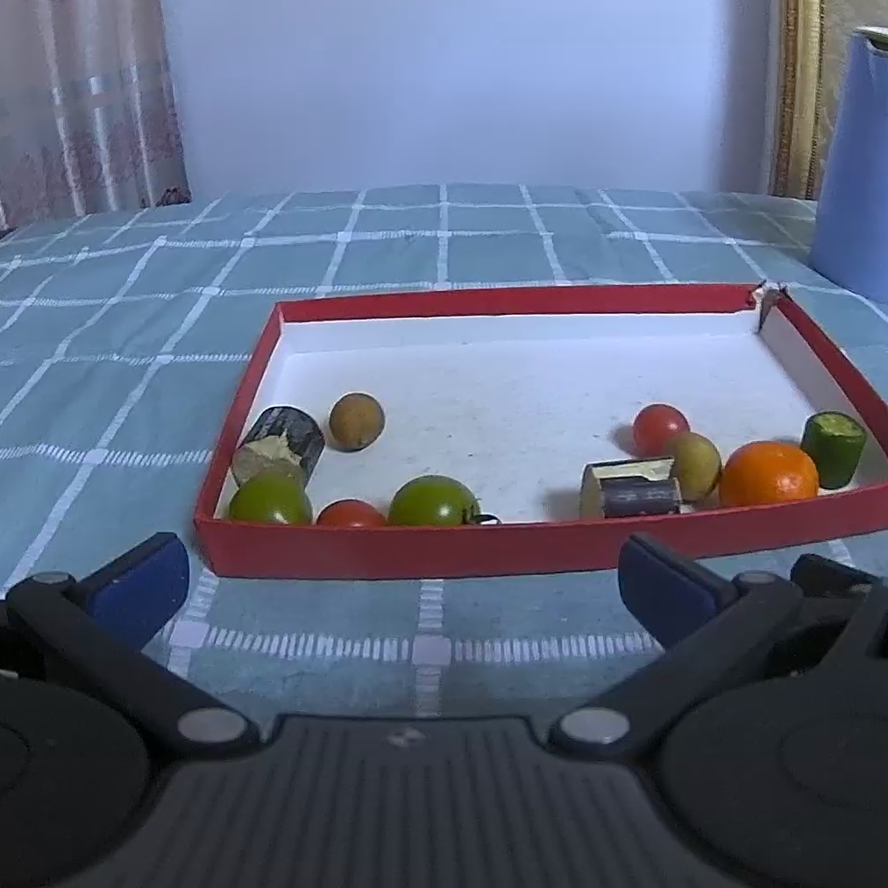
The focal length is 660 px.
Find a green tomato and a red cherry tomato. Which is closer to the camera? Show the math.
Green tomato: at (434, 500), depth ≈ 23.6 cm
Red cherry tomato: at (658, 421), depth ≈ 28.4 cm
Depths: 23.6 < 28.4
Closer: green tomato
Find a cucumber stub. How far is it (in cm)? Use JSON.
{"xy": [834, 440], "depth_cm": 24.9}
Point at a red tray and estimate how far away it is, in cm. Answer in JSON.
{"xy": [502, 389], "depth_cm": 34.7}
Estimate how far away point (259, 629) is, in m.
0.221
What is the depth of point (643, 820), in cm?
4.5
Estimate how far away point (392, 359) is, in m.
0.377
